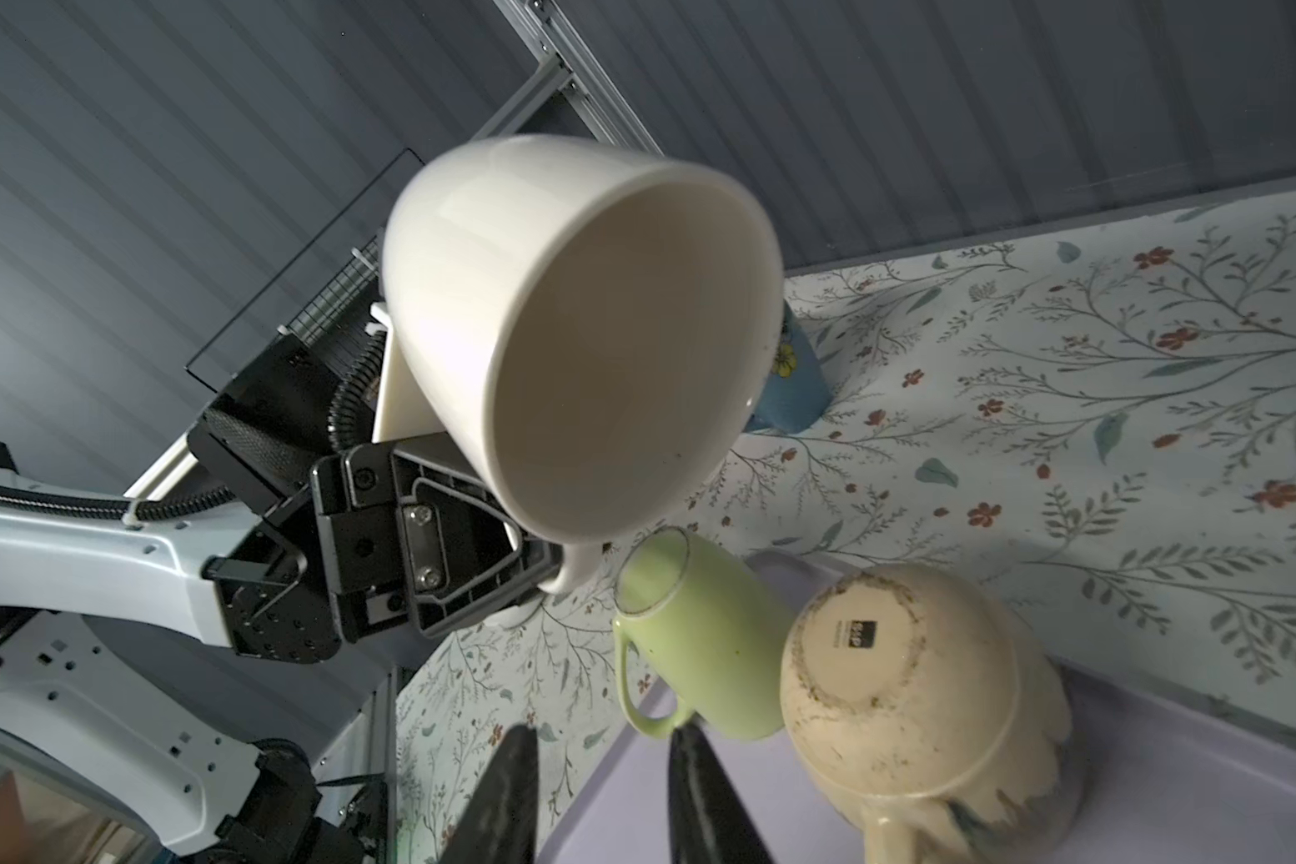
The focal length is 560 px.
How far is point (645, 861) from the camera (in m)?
0.320
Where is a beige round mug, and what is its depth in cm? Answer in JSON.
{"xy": [925, 700], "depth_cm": 18.7}
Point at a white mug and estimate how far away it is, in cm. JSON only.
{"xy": [546, 263], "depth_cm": 9.2}
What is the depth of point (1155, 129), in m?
0.372
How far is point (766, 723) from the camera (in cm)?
31.4
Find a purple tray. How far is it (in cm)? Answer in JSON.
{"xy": [1230, 839], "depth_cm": 17.9}
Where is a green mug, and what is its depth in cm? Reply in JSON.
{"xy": [708, 624], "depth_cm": 29.4}
